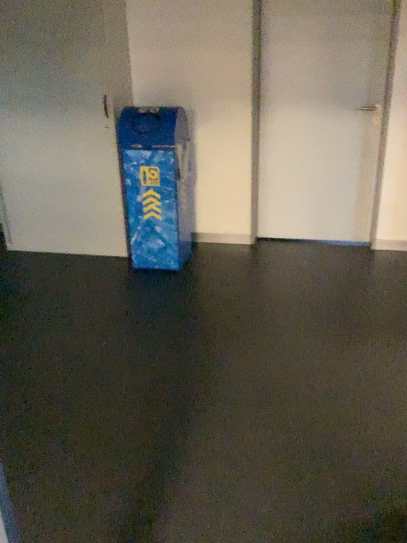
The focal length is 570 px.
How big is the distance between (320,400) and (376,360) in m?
0.48

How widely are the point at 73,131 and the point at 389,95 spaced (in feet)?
7.24

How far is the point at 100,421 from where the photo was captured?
244 cm

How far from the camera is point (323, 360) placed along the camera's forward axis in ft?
9.39

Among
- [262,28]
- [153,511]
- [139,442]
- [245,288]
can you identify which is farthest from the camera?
[262,28]

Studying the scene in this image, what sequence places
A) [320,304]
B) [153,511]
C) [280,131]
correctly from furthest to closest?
[280,131], [320,304], [153,511]

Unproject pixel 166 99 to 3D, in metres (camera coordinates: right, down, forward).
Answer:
(-0.27, -1.26, 4.23)

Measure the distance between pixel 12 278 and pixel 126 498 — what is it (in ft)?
7.80

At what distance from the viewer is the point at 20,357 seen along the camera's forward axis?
2.95 m

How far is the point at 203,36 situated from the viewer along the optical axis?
13.2 feet

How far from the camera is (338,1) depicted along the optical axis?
3.87 m

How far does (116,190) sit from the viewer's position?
13.7 feet

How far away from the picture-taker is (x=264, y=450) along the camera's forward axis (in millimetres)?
2241

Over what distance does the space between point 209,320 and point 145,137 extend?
130 centimetres

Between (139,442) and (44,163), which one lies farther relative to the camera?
(44,163)

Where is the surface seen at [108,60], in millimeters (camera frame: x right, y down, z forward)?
(-628, -1390, 3797)

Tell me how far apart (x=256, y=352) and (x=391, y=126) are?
2.05 metres

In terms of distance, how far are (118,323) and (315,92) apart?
7.27 ft

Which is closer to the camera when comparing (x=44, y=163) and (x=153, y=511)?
(x=153, y=511)

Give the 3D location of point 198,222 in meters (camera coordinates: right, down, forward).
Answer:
(-0.04, -0.39, 4.51)

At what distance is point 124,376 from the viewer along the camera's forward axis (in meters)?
2.78

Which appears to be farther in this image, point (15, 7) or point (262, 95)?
point (262, 95)

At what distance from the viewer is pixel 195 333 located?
3170 mm
